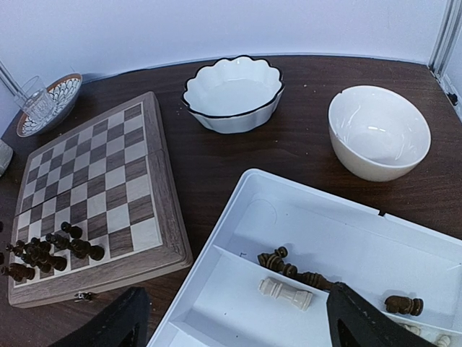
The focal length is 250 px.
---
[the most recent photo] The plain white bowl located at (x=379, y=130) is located 0.267 m from the end effector's fingertips.
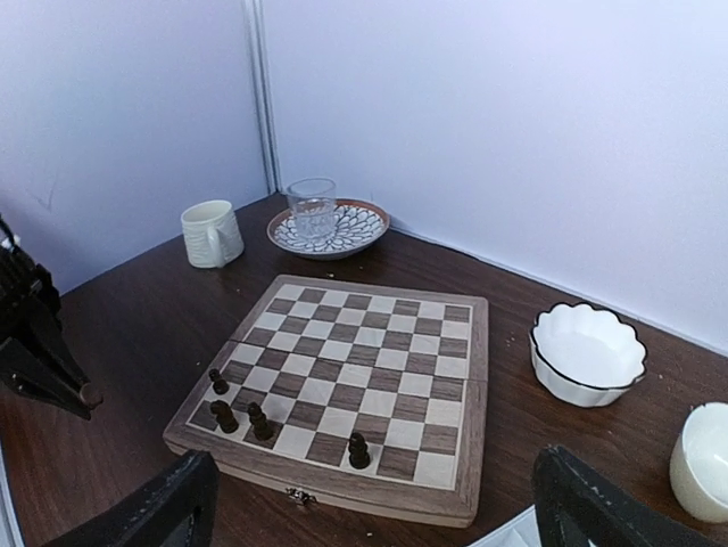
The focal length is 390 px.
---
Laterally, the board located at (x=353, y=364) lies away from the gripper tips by 0.018 m to the left.
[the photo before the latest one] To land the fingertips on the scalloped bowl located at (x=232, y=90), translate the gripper 0.005 m to the left, 0.056 m up and 0.320 m forward.
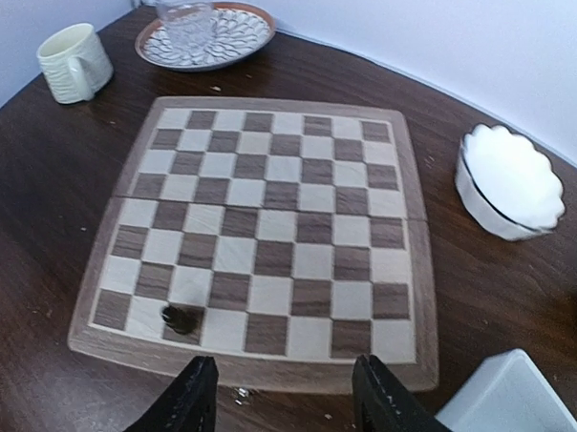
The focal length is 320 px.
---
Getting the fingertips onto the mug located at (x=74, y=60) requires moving 0.264 m to the left, 0.119 m up and 0.310 m forward.
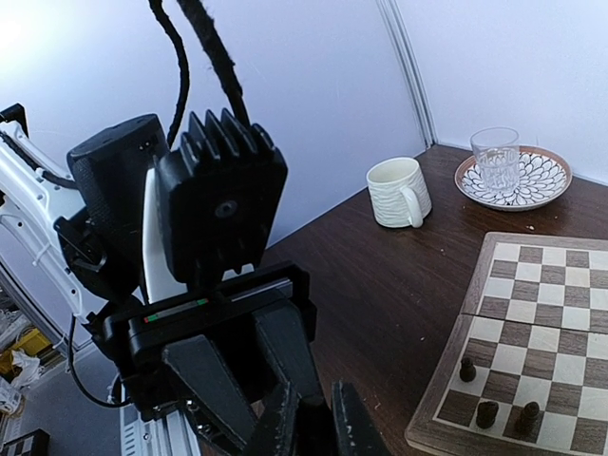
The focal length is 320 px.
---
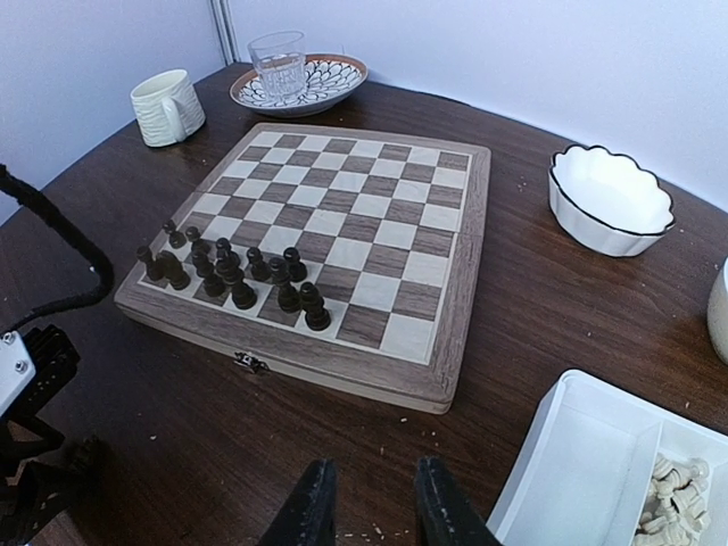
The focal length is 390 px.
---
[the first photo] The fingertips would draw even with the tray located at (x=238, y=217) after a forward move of 0.143 m.
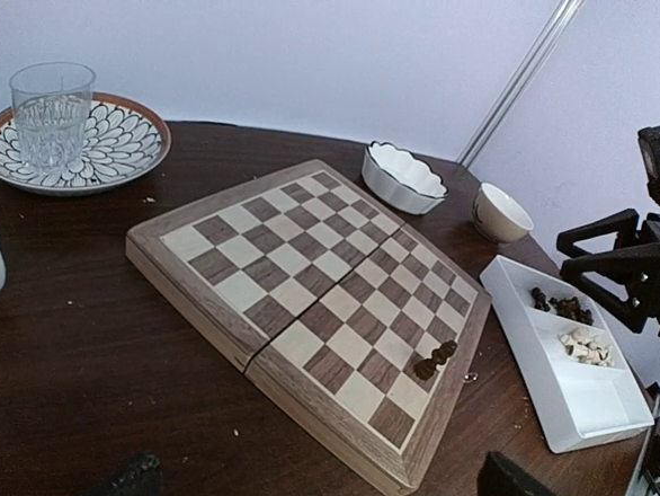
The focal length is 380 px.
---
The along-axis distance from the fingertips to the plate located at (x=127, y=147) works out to 0.328 m.
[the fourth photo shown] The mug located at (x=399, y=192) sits 0.423 m from the gripper's fingertips.
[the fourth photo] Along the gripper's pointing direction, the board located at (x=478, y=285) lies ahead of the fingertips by 0.211 m.
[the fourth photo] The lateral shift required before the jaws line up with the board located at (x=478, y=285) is 0.190 m to the right.
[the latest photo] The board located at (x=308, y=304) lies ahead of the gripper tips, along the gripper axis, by 0.200 m.
